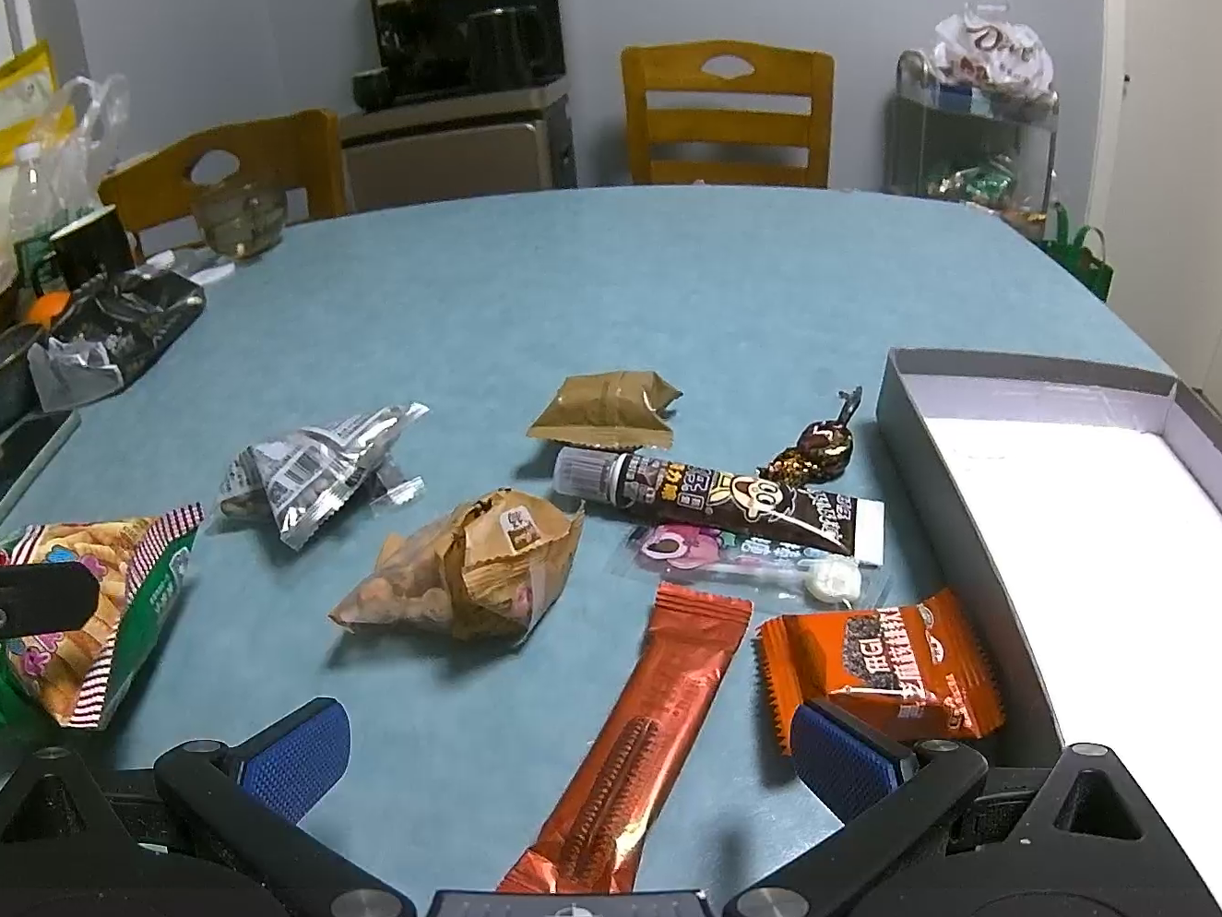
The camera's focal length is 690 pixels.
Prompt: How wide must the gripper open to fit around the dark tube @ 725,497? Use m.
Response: 0.023m

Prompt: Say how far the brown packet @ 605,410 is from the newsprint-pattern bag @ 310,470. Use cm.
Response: 12.8cm

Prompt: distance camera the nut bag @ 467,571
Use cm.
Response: 20.3cm

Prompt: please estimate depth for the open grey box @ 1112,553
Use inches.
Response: 8.9in

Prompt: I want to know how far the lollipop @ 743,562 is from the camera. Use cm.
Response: 24.4cm

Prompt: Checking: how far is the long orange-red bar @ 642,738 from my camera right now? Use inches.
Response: 7.4in

